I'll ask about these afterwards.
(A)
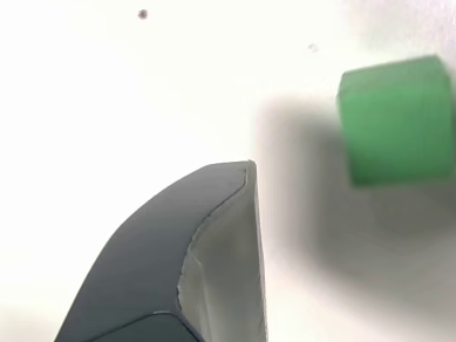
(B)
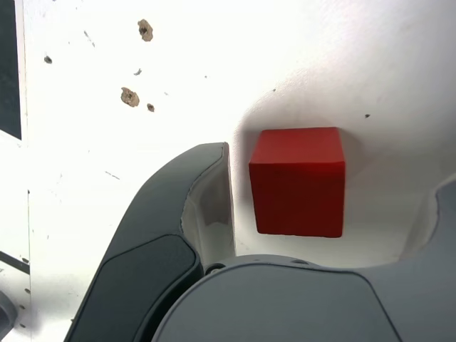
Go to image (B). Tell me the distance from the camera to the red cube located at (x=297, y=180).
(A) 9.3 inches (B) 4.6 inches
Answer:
B
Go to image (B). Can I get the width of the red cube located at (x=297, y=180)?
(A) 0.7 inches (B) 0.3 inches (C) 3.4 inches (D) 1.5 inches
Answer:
D
